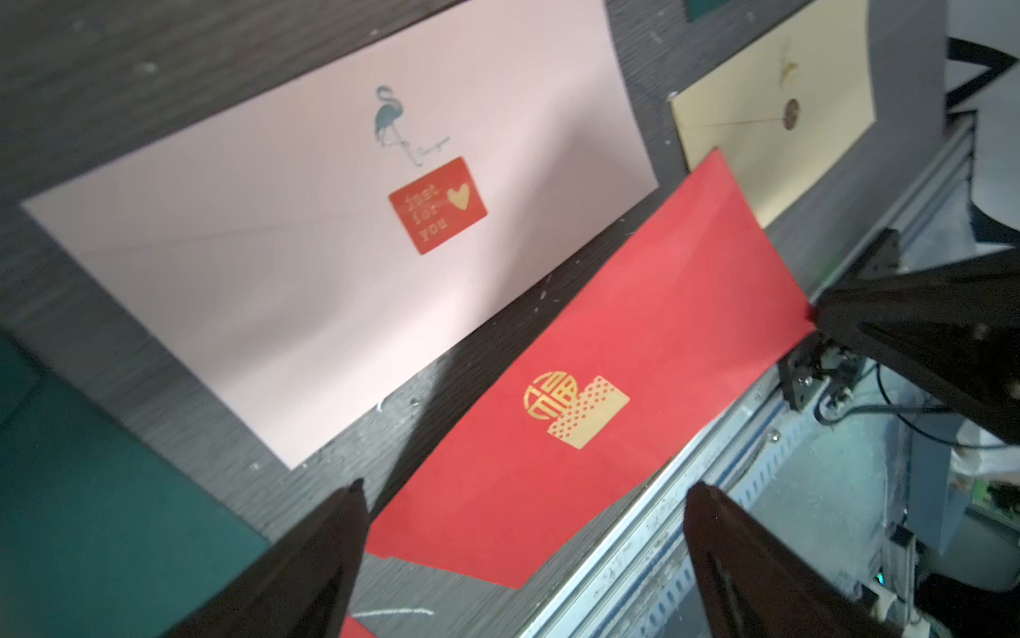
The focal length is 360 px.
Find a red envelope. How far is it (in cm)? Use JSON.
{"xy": [688, 313], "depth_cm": 15.0}
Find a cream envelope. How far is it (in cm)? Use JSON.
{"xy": [805, 63], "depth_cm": 24.8}
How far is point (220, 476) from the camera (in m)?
0.133
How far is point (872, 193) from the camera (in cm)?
32.9
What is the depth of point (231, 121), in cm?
11.6
